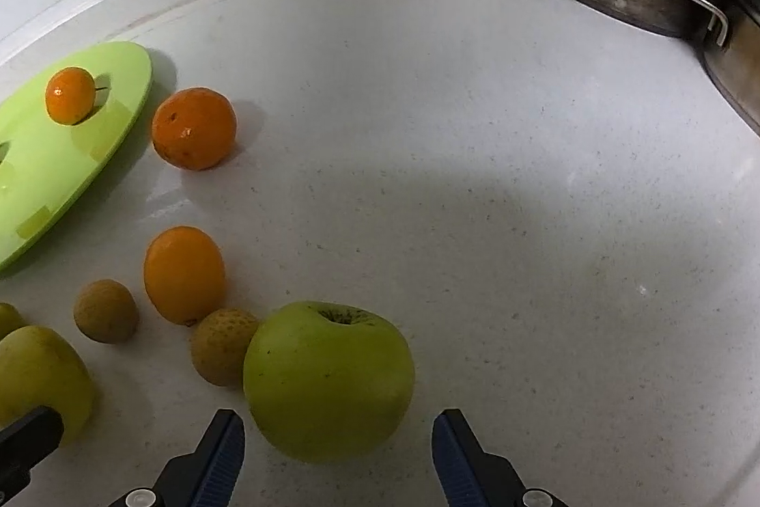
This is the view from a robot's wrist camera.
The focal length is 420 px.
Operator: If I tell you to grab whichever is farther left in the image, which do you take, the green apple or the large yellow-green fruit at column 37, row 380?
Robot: The large yellow-green fruit
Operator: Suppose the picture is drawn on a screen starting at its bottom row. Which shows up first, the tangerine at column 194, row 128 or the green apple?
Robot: The green apple
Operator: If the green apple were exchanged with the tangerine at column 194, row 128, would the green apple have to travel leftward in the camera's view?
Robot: Yes
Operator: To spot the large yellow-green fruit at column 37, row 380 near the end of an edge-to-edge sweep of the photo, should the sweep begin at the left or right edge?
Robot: Right
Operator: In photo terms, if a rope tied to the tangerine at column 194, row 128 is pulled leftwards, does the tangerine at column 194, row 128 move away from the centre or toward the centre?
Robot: Away from the centre
